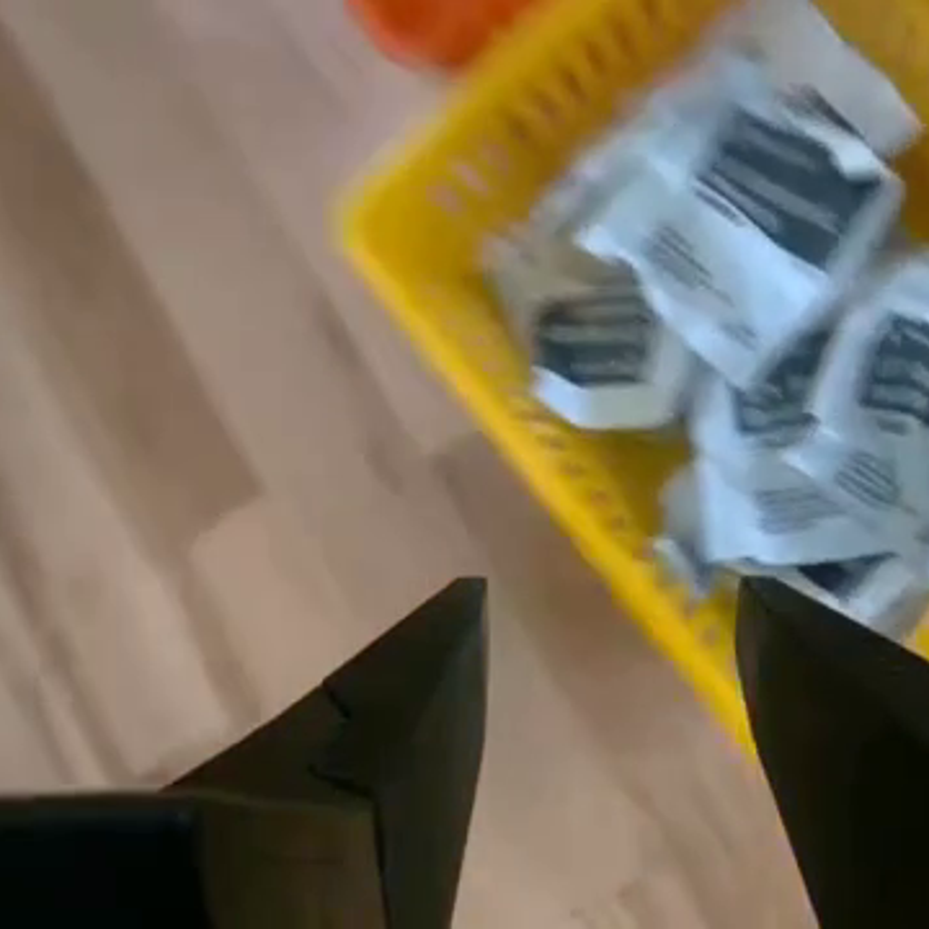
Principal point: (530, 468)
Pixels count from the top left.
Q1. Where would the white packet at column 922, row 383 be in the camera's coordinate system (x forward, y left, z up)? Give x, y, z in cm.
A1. [15.4, -7.1, 1.5]

